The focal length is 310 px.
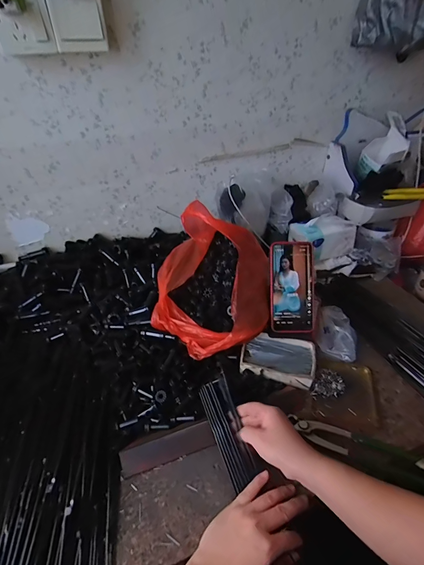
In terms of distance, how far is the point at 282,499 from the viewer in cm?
40.1

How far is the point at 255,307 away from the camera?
0.56 meters

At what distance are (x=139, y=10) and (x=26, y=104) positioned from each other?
27.3 centimetres

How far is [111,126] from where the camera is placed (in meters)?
0.67

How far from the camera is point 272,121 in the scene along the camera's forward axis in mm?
803

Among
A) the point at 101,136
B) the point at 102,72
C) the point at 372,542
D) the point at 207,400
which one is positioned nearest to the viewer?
the point at 372,542

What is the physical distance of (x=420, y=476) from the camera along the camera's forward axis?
0.43 meters

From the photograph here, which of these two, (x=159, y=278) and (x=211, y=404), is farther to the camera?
(x=159, y=278)

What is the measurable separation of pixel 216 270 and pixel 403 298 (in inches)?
18.11

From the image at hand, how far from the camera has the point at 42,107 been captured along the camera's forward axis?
23.85 inches

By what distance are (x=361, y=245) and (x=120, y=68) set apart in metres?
0.72

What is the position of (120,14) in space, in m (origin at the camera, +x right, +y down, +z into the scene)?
(-0.166, -0.487, 0.568)

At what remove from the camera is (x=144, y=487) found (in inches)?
17.05

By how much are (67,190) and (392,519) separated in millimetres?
790

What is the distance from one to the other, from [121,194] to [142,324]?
1.164 ft

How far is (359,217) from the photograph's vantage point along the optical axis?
84.8 cm

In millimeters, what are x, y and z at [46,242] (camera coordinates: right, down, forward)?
(-407, -98, 767)

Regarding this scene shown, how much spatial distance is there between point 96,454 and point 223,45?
2.608 feet

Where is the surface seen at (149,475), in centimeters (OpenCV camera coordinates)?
(-8.9, 27.5, 44.5)

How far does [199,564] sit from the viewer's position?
1.105 feet

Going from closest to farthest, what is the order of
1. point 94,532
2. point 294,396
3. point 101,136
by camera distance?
point 94,532
point 294,396
point 101,136

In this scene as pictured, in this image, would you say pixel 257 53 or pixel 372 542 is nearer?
pixel 372 542

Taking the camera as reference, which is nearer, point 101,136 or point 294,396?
point 294,396
